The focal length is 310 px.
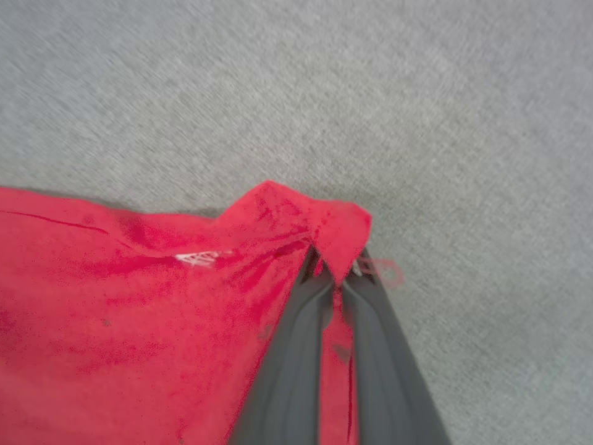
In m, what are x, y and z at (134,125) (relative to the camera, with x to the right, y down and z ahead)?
(-0.070, -0.042, 0.137)

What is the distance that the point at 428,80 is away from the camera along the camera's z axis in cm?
13.3

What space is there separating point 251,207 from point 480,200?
0.348 ft

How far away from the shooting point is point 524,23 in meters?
0.134

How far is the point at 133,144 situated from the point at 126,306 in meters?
0.070

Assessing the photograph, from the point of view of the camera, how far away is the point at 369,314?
0.222 feet

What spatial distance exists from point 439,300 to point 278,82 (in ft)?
0.408

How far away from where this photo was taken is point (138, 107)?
0.137 meters

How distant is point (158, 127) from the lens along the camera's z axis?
137 millimetres

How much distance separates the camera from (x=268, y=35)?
13.4cm

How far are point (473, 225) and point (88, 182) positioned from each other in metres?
0.175

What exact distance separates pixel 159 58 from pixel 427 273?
154 mm

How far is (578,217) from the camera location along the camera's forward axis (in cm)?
13.3

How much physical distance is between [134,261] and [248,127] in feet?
0.247

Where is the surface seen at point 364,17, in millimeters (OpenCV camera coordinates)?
(31, -95, 134)

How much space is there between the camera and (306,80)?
5.27 inches

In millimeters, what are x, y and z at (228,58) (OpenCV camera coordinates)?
(-30, -73, 135)

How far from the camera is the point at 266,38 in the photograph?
134mm
